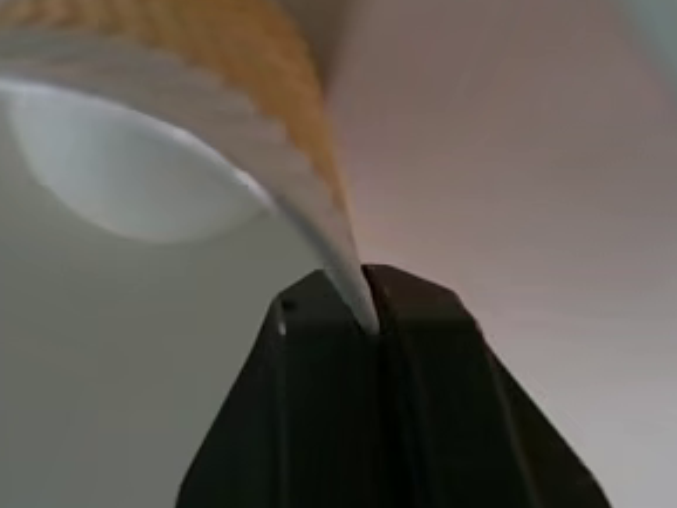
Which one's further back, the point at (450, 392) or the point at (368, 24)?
The point at (368, 24) is further.
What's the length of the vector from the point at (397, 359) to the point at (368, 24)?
I get 9.5 cm.
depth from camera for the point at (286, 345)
Estimated at 7.5 cm.
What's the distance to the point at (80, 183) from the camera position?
16.1 cm.
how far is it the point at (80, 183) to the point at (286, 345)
Approximately 9.7 cm.
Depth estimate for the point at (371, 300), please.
Looks like 8.1 cm.
